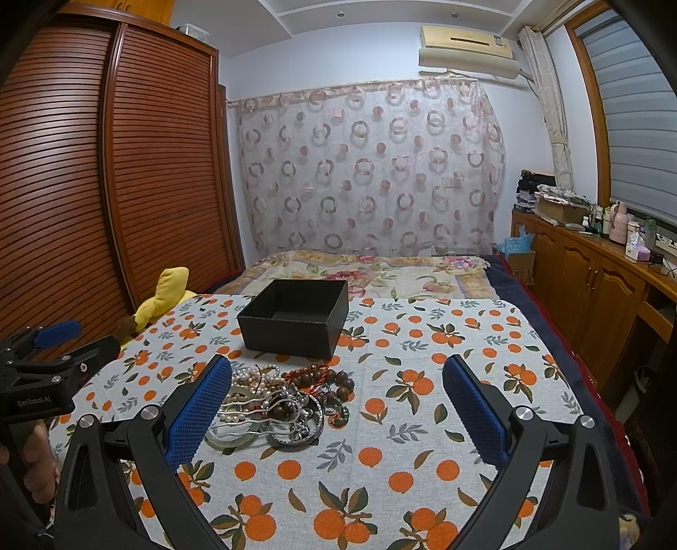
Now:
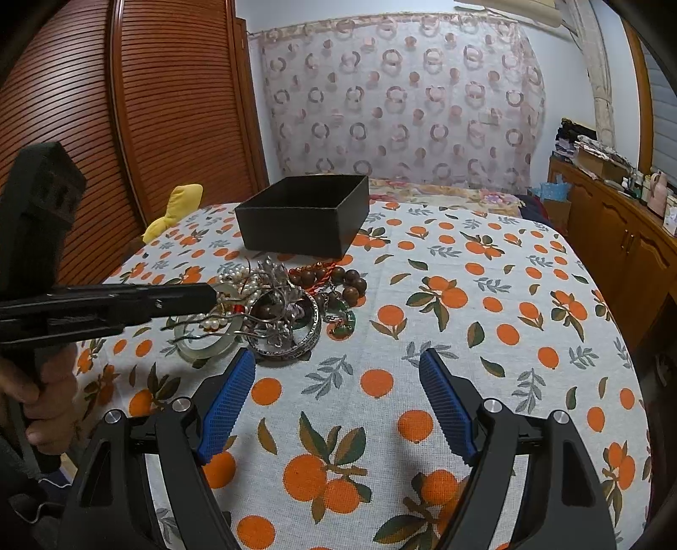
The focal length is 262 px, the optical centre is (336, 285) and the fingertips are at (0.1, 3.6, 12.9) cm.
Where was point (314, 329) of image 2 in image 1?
[320, 423]
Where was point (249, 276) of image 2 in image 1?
[258, 378]
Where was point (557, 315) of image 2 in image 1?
[508, 386]
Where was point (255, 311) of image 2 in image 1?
[271, 411]
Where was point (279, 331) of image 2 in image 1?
[297, 429]
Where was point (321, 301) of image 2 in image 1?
[321, 400]
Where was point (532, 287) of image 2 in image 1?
[488, 366]
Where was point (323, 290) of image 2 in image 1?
[320, 389]
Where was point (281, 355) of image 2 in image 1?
[297, 443]
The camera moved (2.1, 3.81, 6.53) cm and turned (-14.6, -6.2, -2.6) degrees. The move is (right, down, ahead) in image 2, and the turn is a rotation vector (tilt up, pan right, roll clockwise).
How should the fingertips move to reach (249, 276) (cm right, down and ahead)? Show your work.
In image 1: (258, 378)
Lens distortion: too large to triangulate
Depth ≈ 24.5 cm
Right of the camera ≈ -8.5 cm
Down from the camera ≈ -0.9 cm
From the fingertips = (right, down, depth) − fingertips = (-8.5, -0.9, 24.5) − (0.1, 3.6, 12.9) = (-8.6, -4.5, 11.6) cm
Is that point where the fingertips would close? no
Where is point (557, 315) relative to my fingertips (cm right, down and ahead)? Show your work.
In image 1: (508, 386)
Lens distortion: too large to triangulate
Depth ≈ 17.3 cm
Right of the camera ≈ 20.1 cm
Down from the camera ≈ 2.7 cm
From the fingertips = (right, down, depth) − fingertips = (20.1, 2.7, 17.3) − (0.1, 3.6, 12.9) = (20.0, -0.9, 4.4) cm
Is that point where the fingertips would close? no
